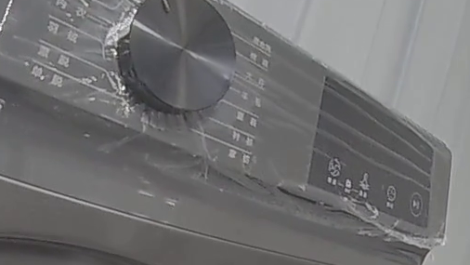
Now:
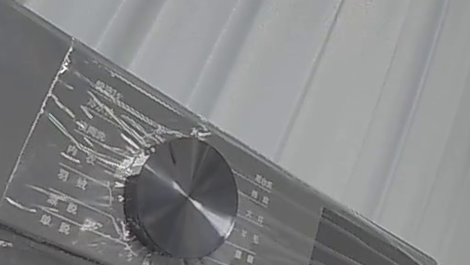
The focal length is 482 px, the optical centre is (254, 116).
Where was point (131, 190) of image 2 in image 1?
[125, 44]
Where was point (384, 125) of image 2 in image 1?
[386, 41]
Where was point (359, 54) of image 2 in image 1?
out of view
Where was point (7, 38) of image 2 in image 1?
out of view
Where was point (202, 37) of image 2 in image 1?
out of view
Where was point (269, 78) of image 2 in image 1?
out of view
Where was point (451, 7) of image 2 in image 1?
out of view
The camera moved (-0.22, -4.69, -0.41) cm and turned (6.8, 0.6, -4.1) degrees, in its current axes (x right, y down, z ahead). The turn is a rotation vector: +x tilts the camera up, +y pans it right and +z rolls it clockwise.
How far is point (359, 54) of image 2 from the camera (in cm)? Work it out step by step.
Same point in image 1: out of view, so can't triangulate
Depth ≈ 113.2 cm
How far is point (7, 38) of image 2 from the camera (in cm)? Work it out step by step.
Same point in image 1: out of view, so can't triangulate
Depth ≈ 19.4 cm
